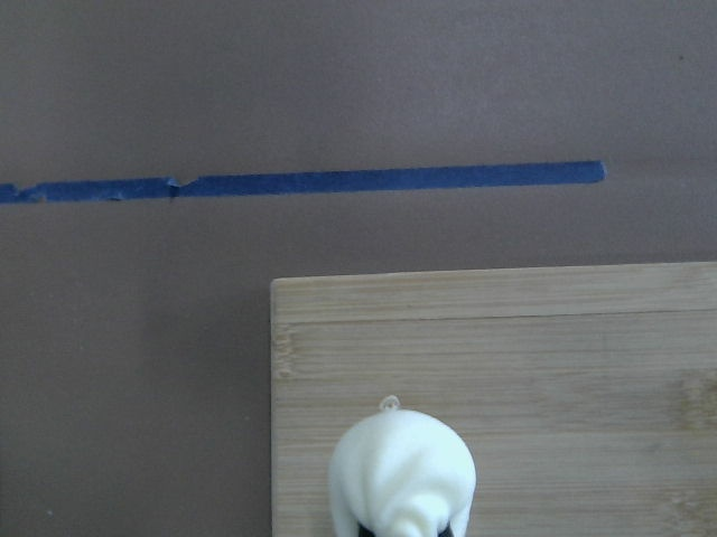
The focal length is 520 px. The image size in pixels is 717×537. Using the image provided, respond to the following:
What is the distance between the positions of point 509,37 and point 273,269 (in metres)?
0.15

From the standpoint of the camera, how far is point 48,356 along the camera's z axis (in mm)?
240

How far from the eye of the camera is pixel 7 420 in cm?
23.8

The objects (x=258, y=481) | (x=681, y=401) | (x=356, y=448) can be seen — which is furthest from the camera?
(x=258, y=481)

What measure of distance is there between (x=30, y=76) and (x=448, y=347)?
24.3 cm

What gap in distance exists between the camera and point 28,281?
0.24 meters

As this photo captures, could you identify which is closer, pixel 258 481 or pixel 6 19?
pixel 258 481

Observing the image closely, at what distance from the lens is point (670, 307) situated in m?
0.21

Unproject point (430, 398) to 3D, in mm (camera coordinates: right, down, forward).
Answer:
(29, 53, 209)

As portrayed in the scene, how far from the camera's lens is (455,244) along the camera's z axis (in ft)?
0.77

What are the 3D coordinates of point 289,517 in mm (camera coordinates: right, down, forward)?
(-28, 101, 208)

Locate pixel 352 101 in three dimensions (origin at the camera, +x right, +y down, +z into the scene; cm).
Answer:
(-0.4, -7.9, 24.5)

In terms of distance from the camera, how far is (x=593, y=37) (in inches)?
9.51

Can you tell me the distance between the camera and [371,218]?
238mm

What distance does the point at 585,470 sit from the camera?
202 mm

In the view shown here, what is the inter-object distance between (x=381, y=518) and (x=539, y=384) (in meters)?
0.09

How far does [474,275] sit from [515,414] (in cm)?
5.8

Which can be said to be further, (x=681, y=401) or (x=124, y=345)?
(x=124, y=345)

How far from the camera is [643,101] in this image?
236 mm

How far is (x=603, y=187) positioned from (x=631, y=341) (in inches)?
2.78

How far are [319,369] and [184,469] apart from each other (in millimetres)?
79

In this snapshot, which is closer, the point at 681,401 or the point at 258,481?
the point at 681,401

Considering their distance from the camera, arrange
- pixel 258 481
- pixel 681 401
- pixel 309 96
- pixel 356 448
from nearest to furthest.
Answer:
pixel 356 448 < pixel 681 401 < pixel 258 481 < pixel 309 96
